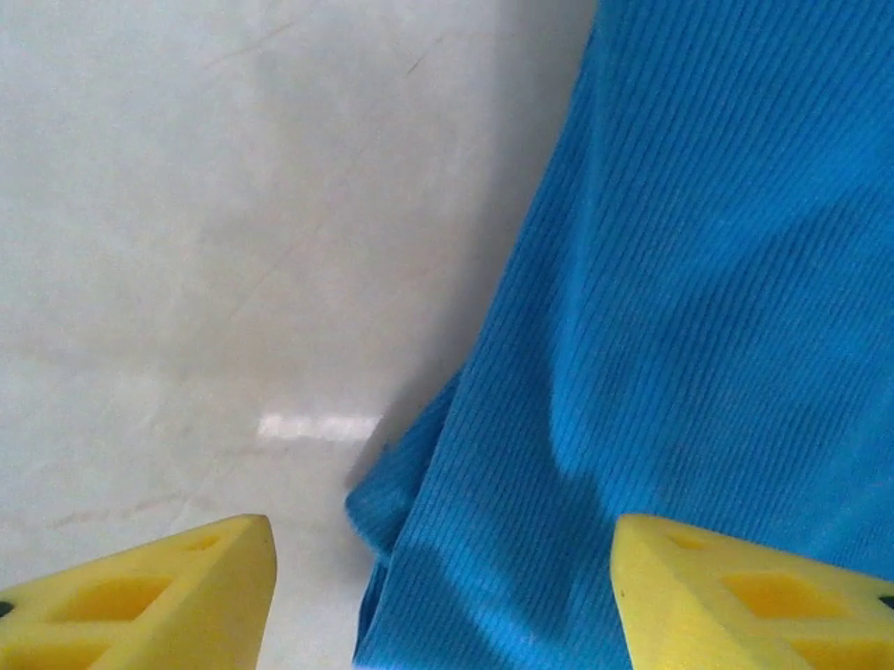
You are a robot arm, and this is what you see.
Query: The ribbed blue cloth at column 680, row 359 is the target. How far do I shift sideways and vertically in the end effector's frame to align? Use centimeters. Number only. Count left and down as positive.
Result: [-4.7, -2.1]
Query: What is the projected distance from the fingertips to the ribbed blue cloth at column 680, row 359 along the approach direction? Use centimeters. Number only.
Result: 2.6
